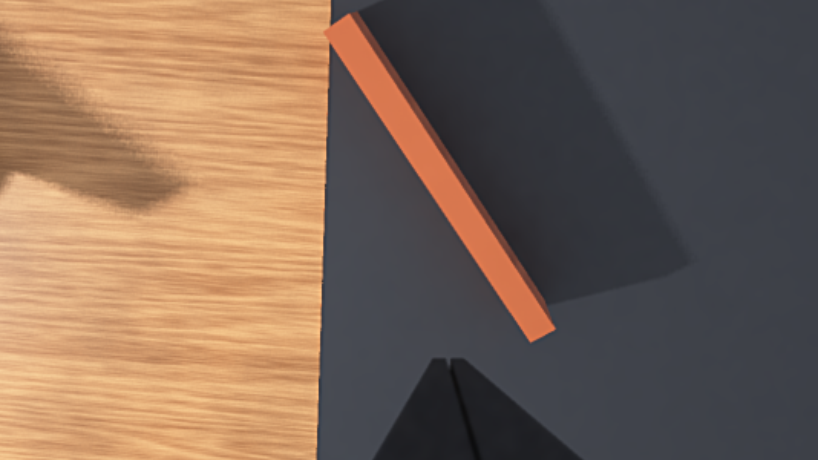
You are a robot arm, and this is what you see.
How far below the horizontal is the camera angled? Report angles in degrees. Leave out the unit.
69
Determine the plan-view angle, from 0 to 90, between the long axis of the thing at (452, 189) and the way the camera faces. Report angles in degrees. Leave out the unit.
37
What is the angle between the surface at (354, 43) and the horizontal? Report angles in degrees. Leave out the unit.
1
